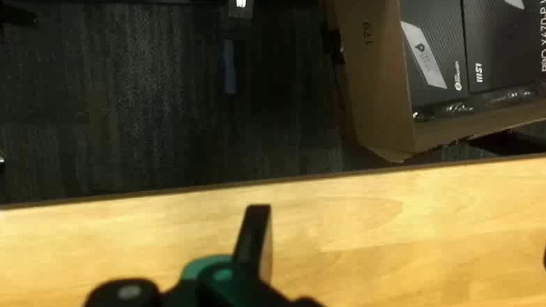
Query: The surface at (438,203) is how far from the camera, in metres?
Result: It's 0.497 m away.
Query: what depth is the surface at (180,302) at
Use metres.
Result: I'd estimate 0.112 m.
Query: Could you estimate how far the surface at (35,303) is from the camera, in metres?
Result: That's 0.475 m.
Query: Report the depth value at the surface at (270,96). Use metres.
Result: I'd say 1.210 m.
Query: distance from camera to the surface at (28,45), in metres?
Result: The camera is 1.147 m from the surface at (28,45).
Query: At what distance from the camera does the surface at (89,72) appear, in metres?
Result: Somewhere near 1.165 m.
